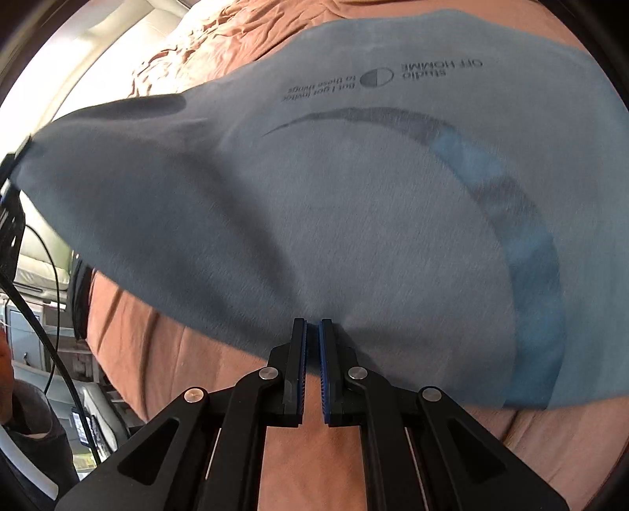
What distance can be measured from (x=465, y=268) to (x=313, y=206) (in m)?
0.095

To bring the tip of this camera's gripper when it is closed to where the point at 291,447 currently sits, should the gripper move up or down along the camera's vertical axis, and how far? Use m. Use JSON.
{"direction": "down", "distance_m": 0.075}

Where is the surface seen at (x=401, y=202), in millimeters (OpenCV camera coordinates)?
(49, -33, 126)

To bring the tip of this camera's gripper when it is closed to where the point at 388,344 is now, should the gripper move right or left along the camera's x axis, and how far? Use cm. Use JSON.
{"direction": "right", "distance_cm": 3.8}

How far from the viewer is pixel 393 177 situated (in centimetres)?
13.1

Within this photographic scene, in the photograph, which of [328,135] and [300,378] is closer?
[300,378]

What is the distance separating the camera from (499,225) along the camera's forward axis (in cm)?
9.8

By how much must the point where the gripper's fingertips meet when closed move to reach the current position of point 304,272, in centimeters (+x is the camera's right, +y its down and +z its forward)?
(-0.4, -3.2, 1.5)

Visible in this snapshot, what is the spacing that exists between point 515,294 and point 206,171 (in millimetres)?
234

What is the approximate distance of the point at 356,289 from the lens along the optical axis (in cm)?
12.9

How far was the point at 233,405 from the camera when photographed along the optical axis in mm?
66

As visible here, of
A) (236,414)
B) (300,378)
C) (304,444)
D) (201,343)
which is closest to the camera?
(236,414)

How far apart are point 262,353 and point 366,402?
81mm

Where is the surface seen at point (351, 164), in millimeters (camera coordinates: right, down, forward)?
(25, -62, 146)

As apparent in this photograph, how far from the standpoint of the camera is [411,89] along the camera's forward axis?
0.131 metres

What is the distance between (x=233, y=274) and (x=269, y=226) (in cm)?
3.9

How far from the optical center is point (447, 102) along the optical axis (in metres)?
0.117

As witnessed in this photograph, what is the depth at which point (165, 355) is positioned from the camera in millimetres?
184

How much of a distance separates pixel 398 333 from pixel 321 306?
0.143ft

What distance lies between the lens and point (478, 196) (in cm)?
10.5

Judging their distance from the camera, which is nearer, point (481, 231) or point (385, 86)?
point (481, 231)

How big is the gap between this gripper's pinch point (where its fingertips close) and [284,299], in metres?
0.026

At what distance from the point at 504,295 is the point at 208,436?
5.34 inches

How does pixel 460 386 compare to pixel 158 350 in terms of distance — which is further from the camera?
pixel 158 350

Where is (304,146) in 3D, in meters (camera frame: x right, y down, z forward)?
(-0.004, -0.085, 0.167)

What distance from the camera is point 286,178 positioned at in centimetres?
16.7

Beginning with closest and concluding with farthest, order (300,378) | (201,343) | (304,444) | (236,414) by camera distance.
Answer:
1. (236,414)
2. (300,378)
3. (304,444)
4. (201,343)
